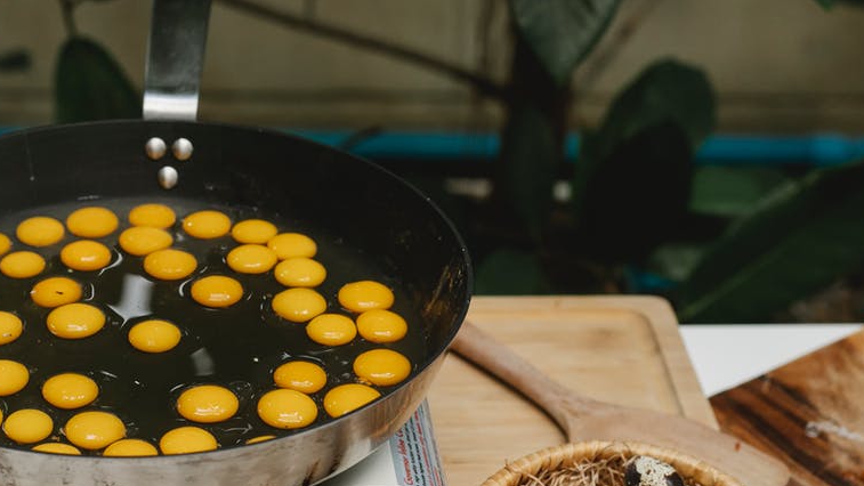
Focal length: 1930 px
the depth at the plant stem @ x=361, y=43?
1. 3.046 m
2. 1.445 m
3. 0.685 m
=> 2
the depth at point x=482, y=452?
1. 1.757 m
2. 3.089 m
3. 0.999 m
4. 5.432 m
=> 3
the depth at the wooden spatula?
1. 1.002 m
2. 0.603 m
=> 1
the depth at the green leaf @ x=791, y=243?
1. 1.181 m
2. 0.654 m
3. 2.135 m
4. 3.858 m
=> 1
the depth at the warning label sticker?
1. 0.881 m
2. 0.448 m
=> 1
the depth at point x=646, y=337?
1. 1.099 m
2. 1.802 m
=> 1
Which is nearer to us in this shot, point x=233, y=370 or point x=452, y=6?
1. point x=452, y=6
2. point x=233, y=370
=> 2
